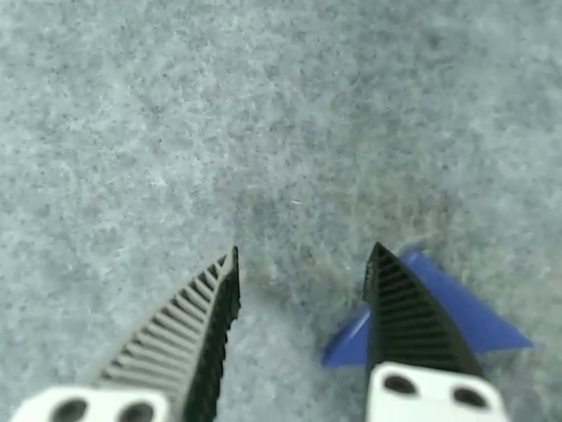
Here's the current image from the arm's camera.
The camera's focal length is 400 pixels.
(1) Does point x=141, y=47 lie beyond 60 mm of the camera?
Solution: yes
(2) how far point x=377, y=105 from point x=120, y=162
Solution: 91 mm
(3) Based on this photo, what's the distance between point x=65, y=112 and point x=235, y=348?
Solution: 100 mm
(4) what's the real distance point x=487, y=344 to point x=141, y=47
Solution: 151 mm
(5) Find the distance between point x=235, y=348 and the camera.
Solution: 136 mm
